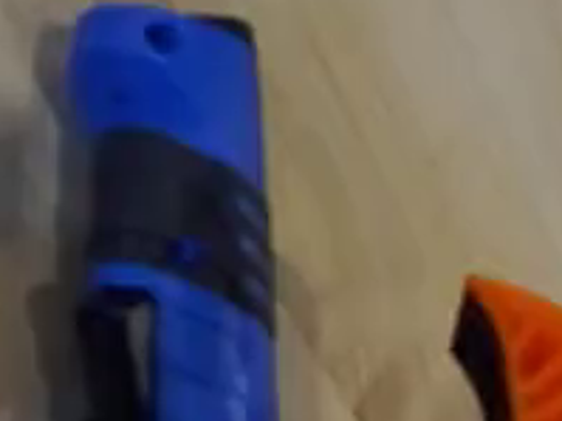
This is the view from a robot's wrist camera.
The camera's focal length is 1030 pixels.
How far from the screwdriver at (173,326) is point (495,275)? -> roughly 17 cm
Taking the screwdriver at (173,326) as the closer one, how much farther is point (498,275)? -> roughly 15 cm
How far back from the lens is point (261,238)? -> roughly 22 cm
Who's farther from the camera here, point (173,374) or point (523,374)? -> point (173,374)
